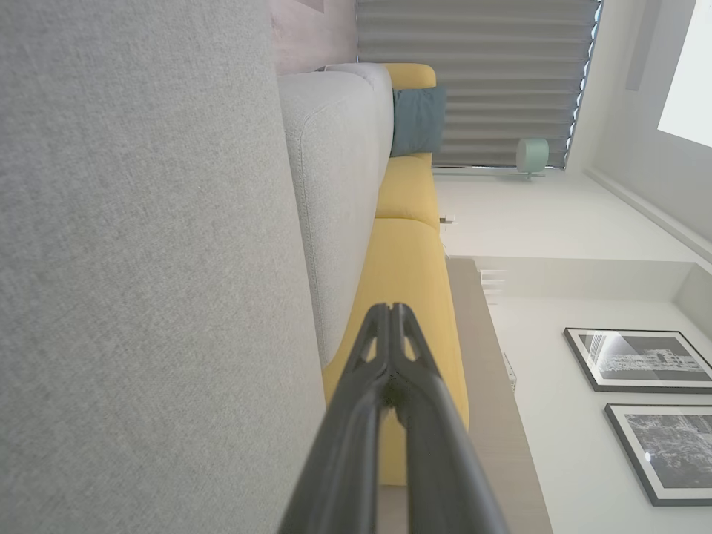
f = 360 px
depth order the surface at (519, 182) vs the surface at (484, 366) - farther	the surface at (519, 182)
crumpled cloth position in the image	not in frame
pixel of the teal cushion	(417, 119)
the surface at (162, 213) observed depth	19cm
